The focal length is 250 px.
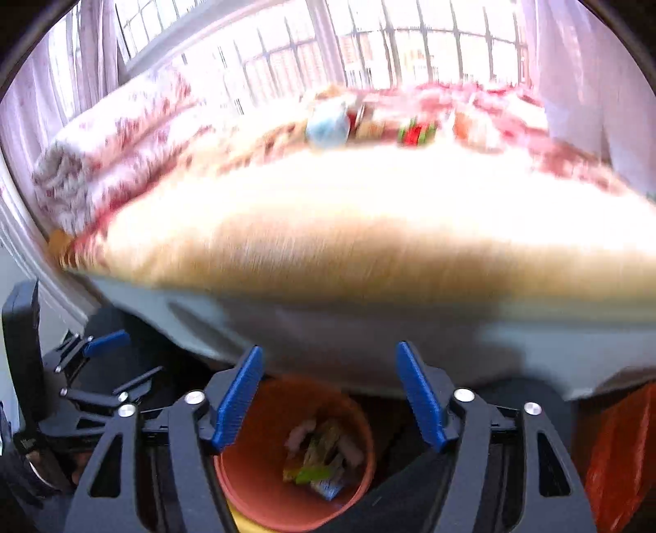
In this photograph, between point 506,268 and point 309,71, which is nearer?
point 506,268

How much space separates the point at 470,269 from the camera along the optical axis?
0.447 ft

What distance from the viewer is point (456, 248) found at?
0.452 ft

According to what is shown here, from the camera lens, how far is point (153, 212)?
287 millimetres

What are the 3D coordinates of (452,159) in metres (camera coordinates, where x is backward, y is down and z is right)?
(-0.221, -0.132, 0.130)

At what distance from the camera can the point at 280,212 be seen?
0.191 meters

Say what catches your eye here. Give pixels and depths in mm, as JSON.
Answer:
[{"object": "small litter", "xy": [369, 121], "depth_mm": 310}]

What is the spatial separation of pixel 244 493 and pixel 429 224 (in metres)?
0.436

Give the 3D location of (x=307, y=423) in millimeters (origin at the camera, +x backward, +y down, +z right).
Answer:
(-460, 286, -47)

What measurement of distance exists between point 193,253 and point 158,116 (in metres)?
0.623

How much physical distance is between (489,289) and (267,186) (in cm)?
20.8

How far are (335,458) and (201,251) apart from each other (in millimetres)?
446

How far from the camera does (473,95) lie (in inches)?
16.56

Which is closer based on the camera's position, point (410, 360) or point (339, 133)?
point (410, 360)

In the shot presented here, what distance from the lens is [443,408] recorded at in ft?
0.227

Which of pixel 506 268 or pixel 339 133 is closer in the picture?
pixel 506 268

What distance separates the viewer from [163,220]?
0.258 meters

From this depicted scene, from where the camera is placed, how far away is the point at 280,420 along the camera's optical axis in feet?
1.413
